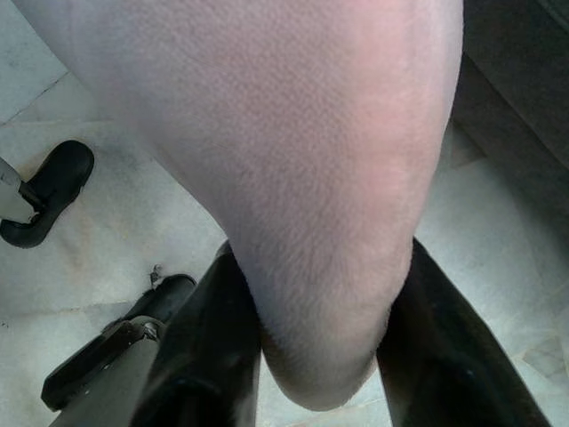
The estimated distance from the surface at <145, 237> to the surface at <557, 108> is 61.8cm.
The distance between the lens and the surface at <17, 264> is 58.2cm.
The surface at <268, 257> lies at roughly 6.1cm from the camera.
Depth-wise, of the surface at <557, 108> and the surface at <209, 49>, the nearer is the surface at <209, 49>.
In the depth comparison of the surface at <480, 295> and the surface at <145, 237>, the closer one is the surface at <145, 237>.
